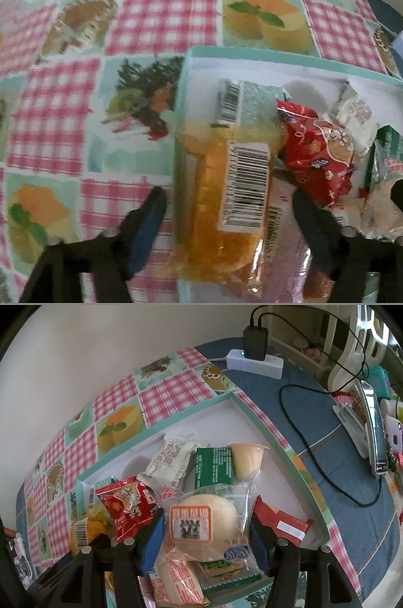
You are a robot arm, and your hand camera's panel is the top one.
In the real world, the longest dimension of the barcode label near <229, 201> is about 4.8 cm.
